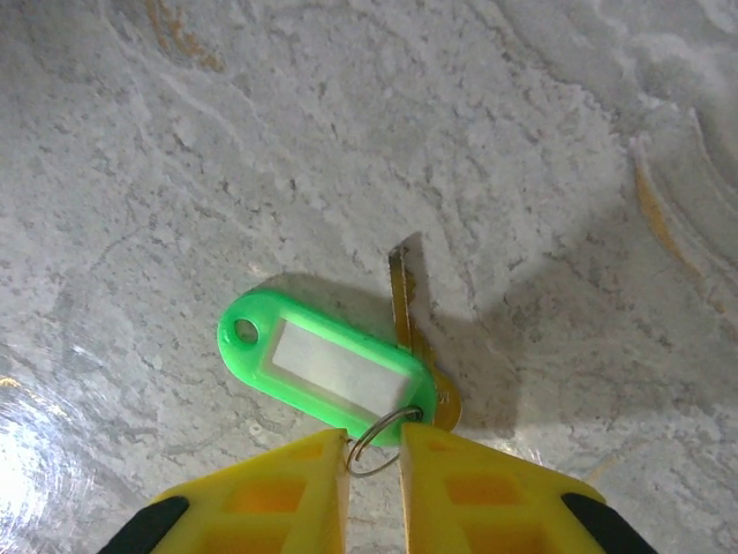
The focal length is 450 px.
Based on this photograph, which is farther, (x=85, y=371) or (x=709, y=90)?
(x=85, y=371)

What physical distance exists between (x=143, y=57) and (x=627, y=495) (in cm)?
13.2

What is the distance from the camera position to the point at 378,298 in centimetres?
9.1

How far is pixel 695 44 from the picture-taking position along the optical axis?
7.0 cm

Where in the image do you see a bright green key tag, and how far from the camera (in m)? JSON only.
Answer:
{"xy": [330, 369], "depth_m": 0.092}

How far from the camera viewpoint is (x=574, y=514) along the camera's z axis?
0.059 metres

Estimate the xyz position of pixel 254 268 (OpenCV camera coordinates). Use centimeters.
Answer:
(-2.4, -0.2, 9.3)

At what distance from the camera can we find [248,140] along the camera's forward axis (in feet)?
0.279

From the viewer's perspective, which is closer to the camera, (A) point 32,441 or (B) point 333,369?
(B) point 333,369

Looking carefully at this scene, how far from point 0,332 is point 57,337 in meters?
0.015

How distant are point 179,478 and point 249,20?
10.5 cm

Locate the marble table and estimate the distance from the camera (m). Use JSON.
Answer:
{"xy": [519, 137], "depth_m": 0.078}

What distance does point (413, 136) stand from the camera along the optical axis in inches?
3.17

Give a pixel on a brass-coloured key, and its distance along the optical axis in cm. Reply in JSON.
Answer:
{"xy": [405, 304], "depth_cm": 9.0}

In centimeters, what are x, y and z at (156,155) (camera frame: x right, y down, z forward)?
(-4.2, -2.4, 8.8)

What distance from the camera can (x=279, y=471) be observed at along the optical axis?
0.073 meters

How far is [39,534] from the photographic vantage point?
0.416 ft

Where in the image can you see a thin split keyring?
(393, 418)

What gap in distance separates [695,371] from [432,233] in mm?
57

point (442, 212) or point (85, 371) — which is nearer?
point (442, 212)

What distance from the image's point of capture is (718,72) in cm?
7.1
